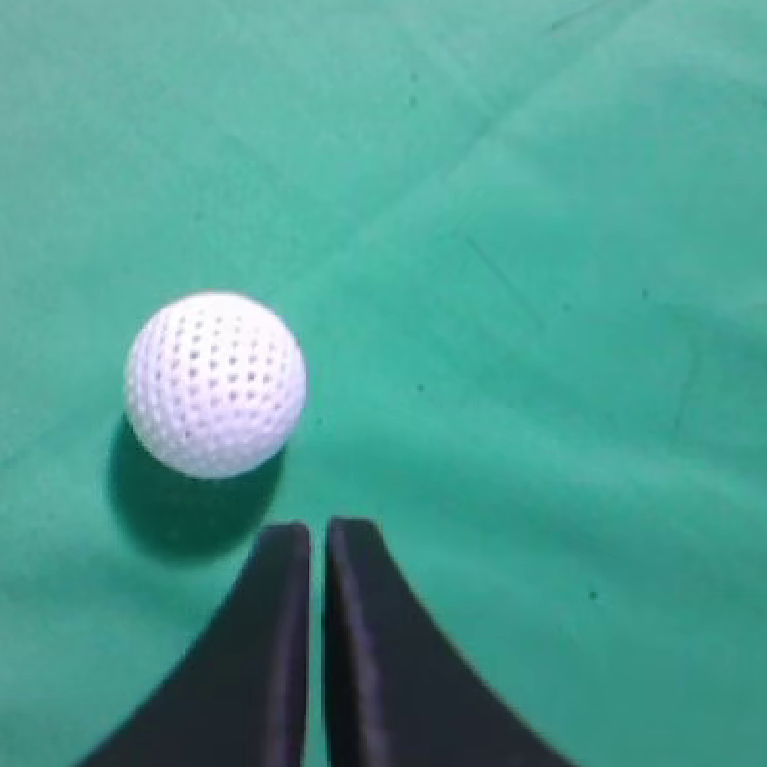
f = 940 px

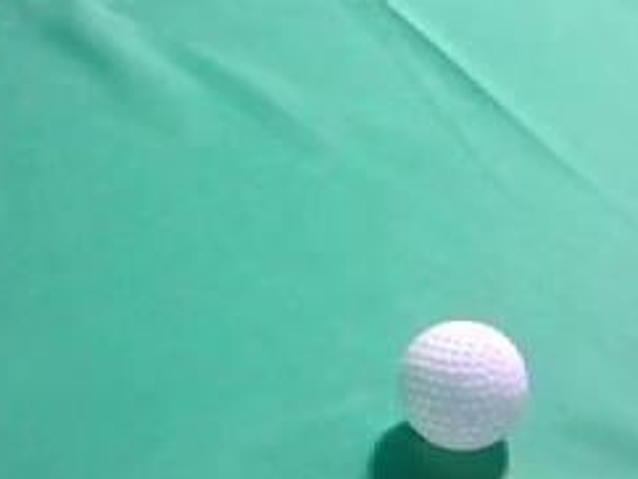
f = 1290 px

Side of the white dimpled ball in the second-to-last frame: left.
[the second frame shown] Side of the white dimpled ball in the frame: right.
